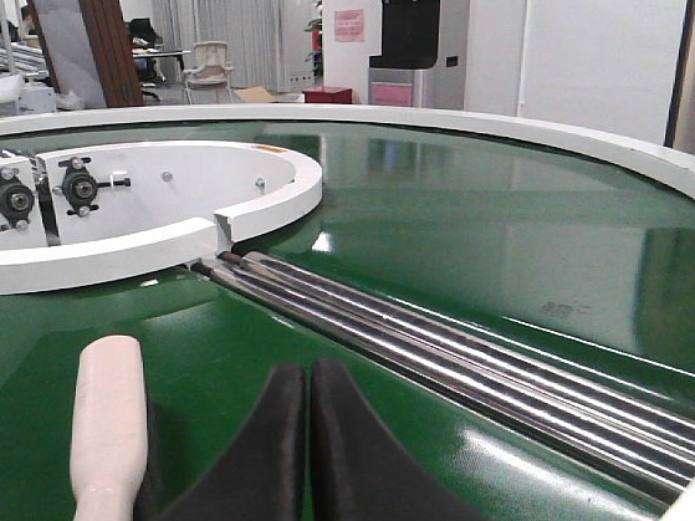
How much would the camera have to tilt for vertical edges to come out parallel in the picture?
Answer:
22 deg.
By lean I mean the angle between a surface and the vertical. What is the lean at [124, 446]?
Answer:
83 deg.
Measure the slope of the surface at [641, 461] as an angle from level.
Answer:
1 deg.
